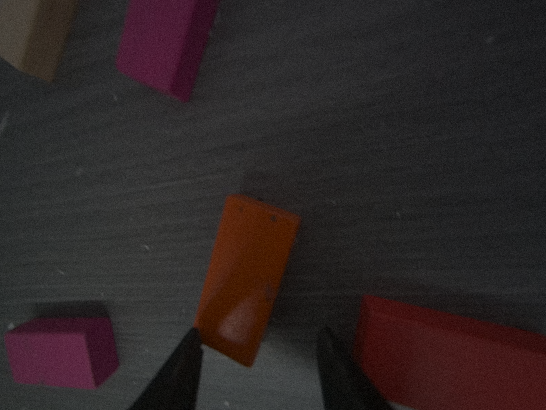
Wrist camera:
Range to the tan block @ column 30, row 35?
10.0 centimetres
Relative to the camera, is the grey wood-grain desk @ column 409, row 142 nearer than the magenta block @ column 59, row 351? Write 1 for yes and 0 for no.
1
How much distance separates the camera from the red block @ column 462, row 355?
7.7 centimetres
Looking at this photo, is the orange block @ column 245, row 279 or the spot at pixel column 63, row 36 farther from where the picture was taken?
the spot at pixel column 63, row 36
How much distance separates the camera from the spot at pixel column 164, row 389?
5.9 centimetres
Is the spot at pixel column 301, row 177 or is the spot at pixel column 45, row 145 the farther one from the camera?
the spot at pixel column 45, row 145
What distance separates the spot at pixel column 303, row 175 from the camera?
9.5 centimetres
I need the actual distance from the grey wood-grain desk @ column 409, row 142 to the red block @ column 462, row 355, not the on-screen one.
6.9 centimetres
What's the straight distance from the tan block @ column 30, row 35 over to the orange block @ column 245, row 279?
14.1 centimetres
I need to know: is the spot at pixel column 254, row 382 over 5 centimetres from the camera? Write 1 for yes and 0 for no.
1
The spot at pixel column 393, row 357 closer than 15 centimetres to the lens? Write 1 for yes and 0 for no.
1
